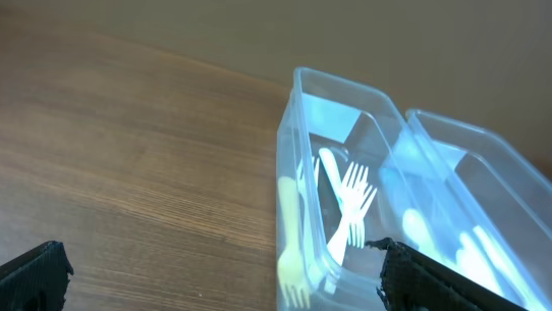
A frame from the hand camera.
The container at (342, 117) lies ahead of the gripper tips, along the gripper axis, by 14.2 inches.
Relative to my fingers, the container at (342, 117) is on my right.
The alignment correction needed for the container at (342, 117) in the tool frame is 6.4 inches to the right and 4.1 inches down.
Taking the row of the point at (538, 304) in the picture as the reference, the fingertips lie above it.
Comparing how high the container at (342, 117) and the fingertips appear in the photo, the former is higher.
